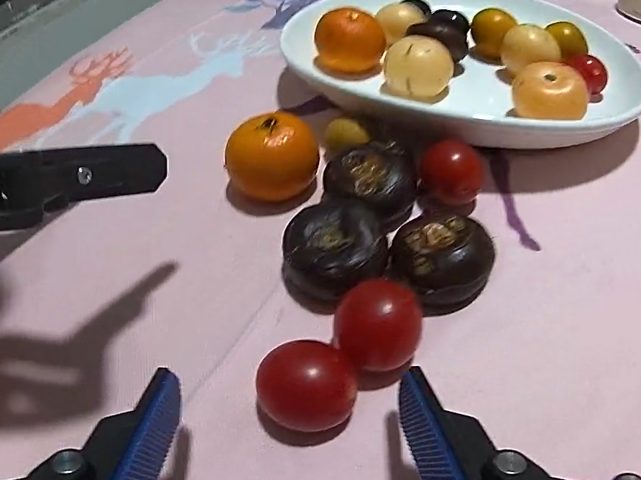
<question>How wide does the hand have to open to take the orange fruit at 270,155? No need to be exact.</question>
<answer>4 cm</answer>
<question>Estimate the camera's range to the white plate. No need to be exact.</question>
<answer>18 cm</answer>
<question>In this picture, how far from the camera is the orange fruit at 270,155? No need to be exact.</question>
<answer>19 cm</answer>
